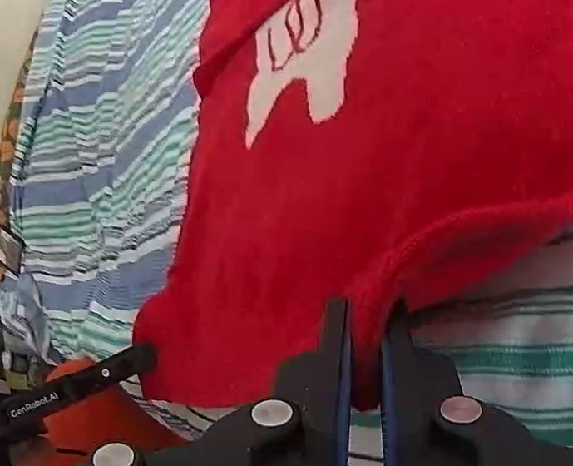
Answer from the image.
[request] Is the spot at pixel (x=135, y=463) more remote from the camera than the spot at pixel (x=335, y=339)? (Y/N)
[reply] N.
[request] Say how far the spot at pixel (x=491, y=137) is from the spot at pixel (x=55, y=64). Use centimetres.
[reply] The vector from the spot at pixel (x=491, y=137) to the spot at pixel (x=55, y=64) has a length of 107.5 centimeters.
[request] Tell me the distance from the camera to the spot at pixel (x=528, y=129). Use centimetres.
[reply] Measured from the camera, the spot at pixel (x=528, y=129) is 14.3 centimeters away.
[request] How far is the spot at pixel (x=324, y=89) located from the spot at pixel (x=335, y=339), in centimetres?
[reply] The vector from the spot at pixel (x=324, y=89) to the spot at pixel (x=335, y=339) has a length of 18.0 centimeters.
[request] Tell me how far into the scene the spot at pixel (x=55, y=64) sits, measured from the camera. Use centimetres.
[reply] In camera coordinates, the spot at pixel (x=55, y=64) has a depth of 100.0 centimeters.
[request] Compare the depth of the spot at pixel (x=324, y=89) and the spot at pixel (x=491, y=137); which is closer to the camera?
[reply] Between the spot at pixel (x=324, y=89) and the spot at pixel (x=491, y=137), the one more in the foreground is the spot at pixel (x=491, y=137).
